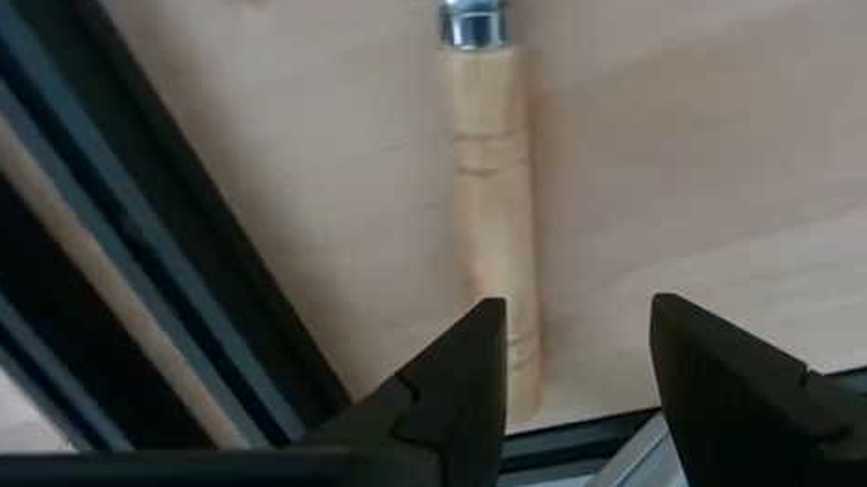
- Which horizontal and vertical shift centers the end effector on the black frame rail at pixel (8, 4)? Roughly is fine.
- 11cm left, 5cm up.
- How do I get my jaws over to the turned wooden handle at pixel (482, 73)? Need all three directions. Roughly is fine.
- 2cm left, 4cm up, 3cm forward.
